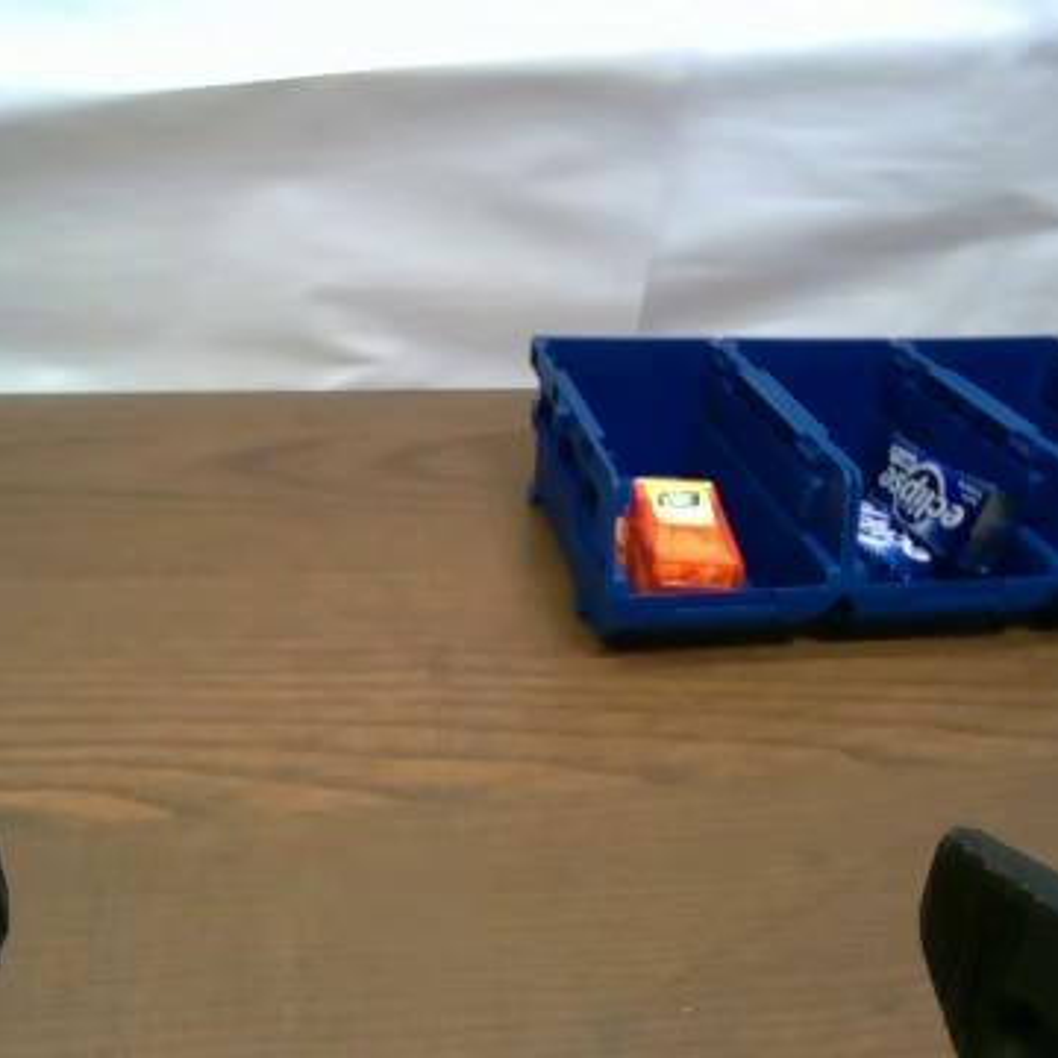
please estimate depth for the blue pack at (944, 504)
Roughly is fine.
44 cm

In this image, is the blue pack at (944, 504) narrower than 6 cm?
Yes

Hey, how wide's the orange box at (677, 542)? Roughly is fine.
5 cm

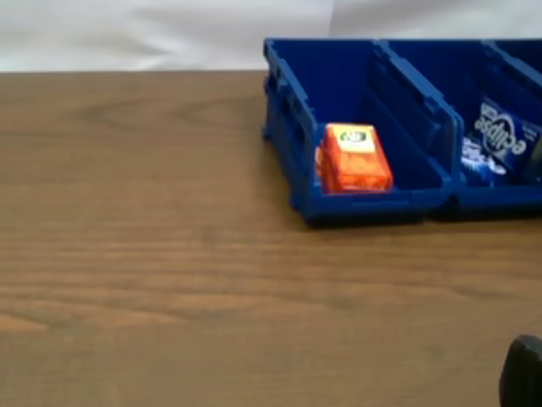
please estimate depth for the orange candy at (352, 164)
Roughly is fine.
39 cm

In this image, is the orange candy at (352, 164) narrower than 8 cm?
Yes

